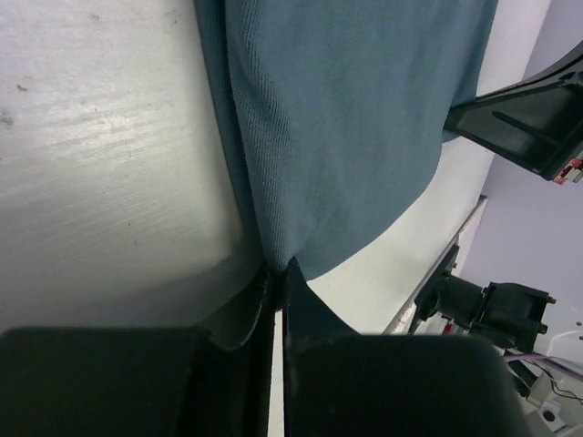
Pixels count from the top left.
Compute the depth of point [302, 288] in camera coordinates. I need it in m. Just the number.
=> 0.110
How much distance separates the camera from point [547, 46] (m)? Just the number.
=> 0.591
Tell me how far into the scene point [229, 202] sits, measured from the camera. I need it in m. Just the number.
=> 0.116
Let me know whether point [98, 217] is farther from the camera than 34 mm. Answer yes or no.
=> Yes
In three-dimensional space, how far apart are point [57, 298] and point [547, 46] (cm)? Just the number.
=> 76.5
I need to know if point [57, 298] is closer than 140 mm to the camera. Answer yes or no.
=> Yes
